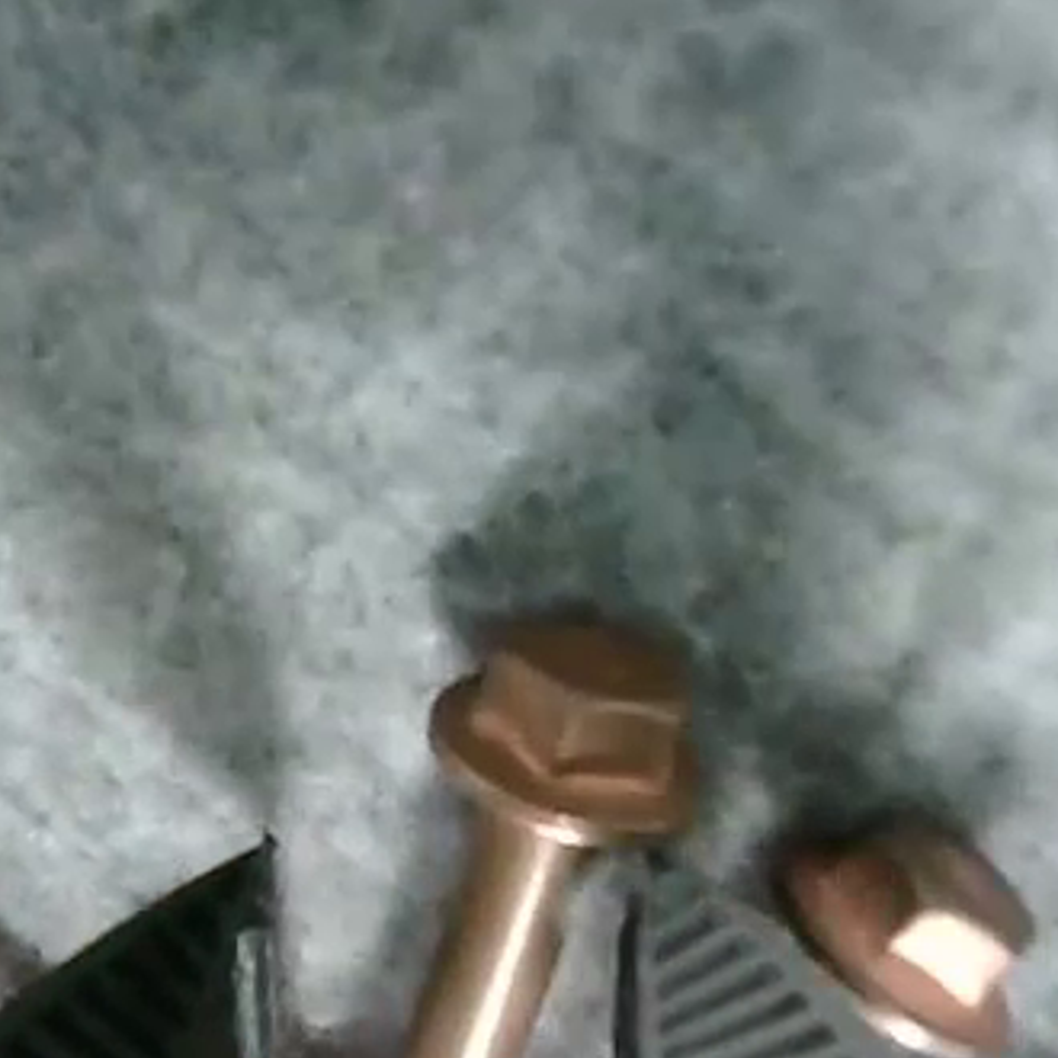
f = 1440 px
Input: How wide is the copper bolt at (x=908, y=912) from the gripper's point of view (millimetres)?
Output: 18 millimetres or so.
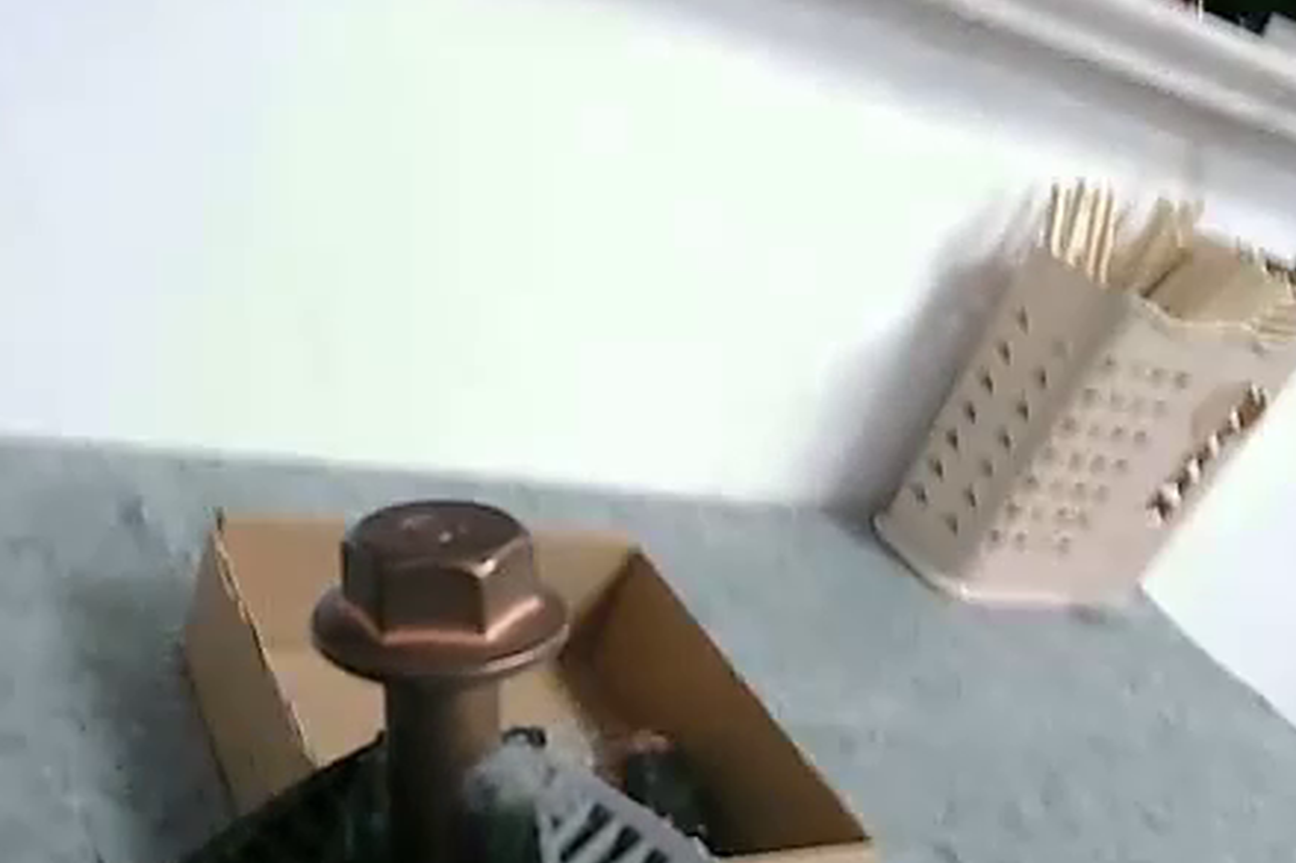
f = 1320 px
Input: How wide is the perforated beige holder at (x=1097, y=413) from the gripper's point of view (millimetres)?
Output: 128 millimetres or so.
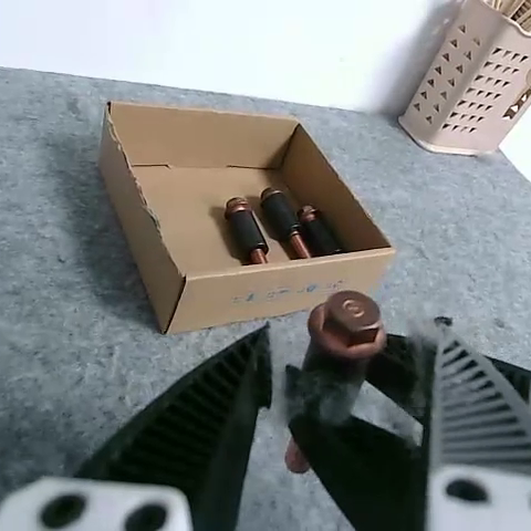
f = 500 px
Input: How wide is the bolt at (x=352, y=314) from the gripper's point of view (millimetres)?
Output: 14 millimetres or so.
